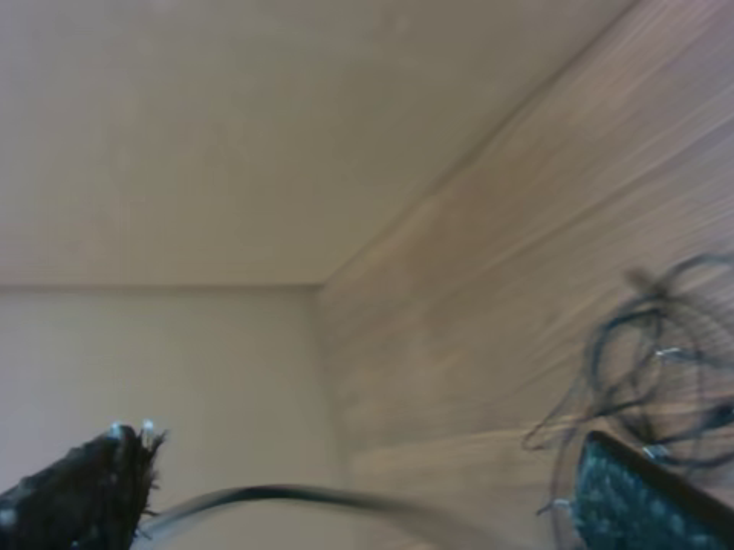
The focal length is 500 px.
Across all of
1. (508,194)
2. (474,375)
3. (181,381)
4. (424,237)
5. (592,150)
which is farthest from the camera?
(181,381)

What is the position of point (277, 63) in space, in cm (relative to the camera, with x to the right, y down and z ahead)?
(-8.8, -20.8, 48.5)

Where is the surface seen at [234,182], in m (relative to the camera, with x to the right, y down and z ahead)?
(-0.182, -0.127, 0.683)

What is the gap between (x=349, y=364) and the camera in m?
1.052

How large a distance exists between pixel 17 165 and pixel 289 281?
0.600m

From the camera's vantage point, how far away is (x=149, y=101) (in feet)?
1.657

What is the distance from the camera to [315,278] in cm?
111.4

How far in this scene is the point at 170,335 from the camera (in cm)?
101.4

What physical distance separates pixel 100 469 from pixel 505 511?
2.286 ft

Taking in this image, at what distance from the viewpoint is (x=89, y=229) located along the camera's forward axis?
2.423 ft

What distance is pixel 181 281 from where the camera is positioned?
99.7 cm

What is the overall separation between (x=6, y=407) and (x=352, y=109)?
78.5 cm

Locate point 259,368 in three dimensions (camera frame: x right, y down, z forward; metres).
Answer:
(-0.233, 0.203, 1.075)

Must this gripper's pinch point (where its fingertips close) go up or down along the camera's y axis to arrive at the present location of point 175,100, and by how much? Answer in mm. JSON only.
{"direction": "up", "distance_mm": 215}

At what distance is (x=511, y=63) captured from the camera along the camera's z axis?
548 mm

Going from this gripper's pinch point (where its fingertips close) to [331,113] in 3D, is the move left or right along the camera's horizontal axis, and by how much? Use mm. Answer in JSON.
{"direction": "left", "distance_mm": 42}

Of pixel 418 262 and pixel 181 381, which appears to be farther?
pixel 181 381

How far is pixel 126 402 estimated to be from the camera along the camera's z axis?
3.066 feet

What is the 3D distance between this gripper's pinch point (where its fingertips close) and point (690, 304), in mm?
473

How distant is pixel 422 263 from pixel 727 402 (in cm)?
46.7

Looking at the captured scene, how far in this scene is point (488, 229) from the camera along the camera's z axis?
0.686 meters

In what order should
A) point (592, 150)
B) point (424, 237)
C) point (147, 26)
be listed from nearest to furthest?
point (147, 26) → point (592, 150) → point (424, 237)

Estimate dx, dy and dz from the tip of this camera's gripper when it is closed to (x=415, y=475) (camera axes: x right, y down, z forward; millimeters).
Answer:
(82, 310, 756)

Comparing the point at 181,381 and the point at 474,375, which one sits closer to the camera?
the point at 474,375

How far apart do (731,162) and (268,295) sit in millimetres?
910

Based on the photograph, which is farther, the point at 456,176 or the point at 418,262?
the point at 418,262

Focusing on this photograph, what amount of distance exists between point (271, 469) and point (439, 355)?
0.468 metres
